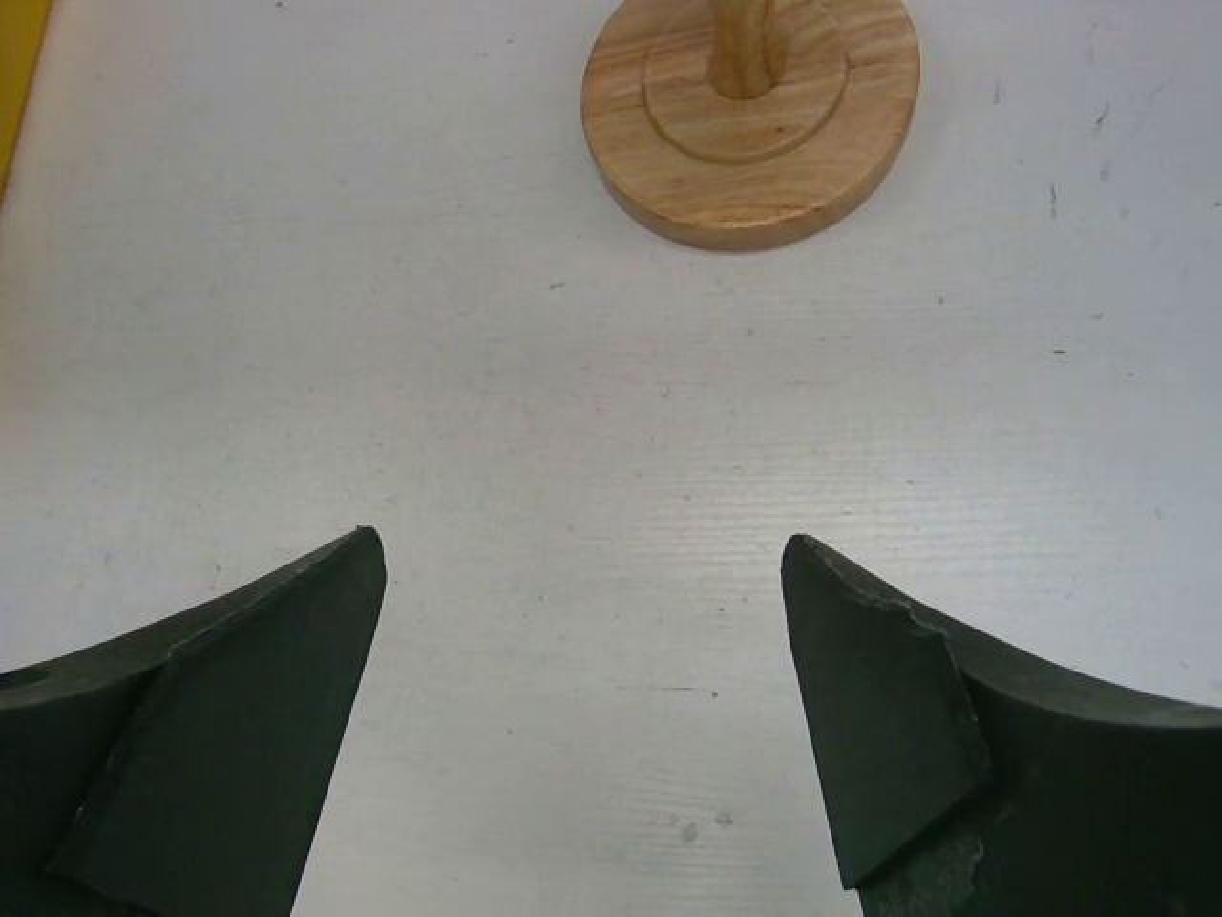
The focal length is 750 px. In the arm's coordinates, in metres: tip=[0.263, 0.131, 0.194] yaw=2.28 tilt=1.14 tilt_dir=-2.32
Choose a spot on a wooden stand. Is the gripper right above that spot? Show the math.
Wooden stand: at (745, 119)
Going straight down, the gripper lands at: (691, 609)
Offset right in the image ≈ 0.032 m
Offset up in the image ≈ 0.212 m
Image right, in the arm's axes = (cos(yaw), sin(yaw)) = (cos(2.28), sin(2.28)) = (-0.651, 0.759)
Image up, in the arm's axes = (-sin(yaw), cos(yaw)) = (-0.759, -0.651)
Move = offset right × image right + offset up × image up = 0.032 × (-0.651, 0.759) + 0.212 × (-0.759, -0.651) = (-0.182, -0.114) m
Target = tip + move = (0.263, 0.131) + (-0.182, -0.114) = (0.081, 0.017) m
Distance to move = √((-0.182)² + (-0.114)²) = 0.215 m
Lined up (within 0.02 m)? 0.215 ≥ 0.02, so no
